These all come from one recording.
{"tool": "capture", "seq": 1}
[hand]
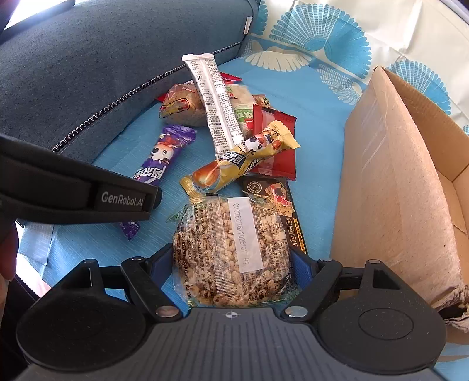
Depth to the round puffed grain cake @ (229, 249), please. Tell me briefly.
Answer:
That's 0.118 m.
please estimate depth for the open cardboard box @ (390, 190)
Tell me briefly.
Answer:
The camera is 0.123 m from the open cardboard box @ (390, 190).
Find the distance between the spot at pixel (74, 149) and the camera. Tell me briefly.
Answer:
0.176 m or so.
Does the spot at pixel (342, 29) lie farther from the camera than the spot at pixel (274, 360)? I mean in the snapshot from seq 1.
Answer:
yep
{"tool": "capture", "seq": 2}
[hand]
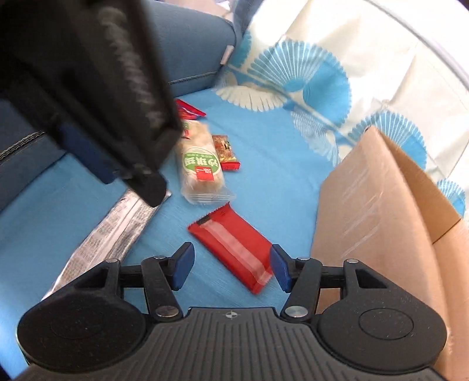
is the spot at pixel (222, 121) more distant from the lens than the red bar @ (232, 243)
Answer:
yep
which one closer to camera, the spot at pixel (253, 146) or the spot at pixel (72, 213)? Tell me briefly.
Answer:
It looks like the spot at pixel (72, 213) is nearer.
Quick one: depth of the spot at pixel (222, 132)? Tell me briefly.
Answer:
Around 0.317 m.
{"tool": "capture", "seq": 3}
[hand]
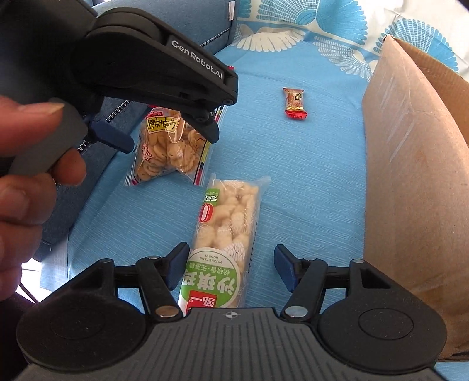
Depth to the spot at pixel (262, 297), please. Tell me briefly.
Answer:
0.152 m from the camera.
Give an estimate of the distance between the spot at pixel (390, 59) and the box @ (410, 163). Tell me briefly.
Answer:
That's roughly 0.150 m.
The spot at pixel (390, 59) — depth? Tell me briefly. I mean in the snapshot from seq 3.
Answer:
Roughly 0.163 m from the viewpoint.
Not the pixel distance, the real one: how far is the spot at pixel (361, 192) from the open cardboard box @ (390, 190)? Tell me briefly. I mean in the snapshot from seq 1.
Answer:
Somewhere around 0.051 m.
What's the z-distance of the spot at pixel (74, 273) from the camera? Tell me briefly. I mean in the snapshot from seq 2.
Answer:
Roughly 0.114 m from the viewpoint.
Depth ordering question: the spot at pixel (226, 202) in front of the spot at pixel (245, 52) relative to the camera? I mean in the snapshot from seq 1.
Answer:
yep
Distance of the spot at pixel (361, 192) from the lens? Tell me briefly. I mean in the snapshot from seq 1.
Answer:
Roughly 0.173 m.
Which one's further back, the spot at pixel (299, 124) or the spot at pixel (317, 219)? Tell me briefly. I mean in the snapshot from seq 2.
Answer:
The spot at pixel (299, 124) is more distant.
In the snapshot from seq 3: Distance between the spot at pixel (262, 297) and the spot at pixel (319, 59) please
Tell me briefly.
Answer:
They're about 0.436 m apart.
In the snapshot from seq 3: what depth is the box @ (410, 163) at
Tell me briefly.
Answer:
0.116 m or so.
